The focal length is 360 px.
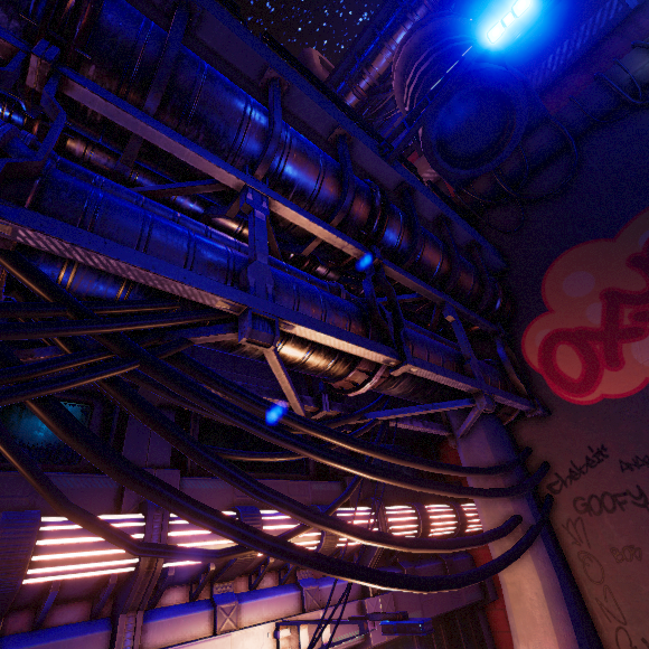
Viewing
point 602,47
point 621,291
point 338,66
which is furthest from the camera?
point 338,66

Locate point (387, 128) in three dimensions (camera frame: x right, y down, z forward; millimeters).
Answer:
(6093, -18924, 34580)

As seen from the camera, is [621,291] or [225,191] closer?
[225,191]

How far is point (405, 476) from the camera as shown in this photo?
4.92m

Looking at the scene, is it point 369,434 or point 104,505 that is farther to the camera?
point 369,434

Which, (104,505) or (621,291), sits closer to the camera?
(104,505)

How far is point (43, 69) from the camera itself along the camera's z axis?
3.60m

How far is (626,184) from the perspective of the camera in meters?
9.08

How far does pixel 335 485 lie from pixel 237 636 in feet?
11.5

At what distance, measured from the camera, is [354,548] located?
316 inches

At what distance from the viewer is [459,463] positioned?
1232 cm

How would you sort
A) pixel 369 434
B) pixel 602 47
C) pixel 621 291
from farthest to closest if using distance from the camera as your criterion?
pixel 602 47 → pixel 369 434 → pixel 621 291

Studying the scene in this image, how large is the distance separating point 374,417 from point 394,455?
4.36ft

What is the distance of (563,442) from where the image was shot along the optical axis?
8510 millimetres

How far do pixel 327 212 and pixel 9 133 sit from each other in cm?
417

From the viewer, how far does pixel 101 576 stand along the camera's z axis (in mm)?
4959

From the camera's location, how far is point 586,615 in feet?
23.6

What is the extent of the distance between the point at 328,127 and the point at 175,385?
5558mm

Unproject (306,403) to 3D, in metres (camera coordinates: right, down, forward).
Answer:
(-0.32, 1.38, 6.28)

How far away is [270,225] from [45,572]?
5605mm

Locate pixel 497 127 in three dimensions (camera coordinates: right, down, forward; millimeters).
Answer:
(4478, -5116, 9277)

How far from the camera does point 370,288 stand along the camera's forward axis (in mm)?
5925

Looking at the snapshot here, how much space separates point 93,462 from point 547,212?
12081 mm
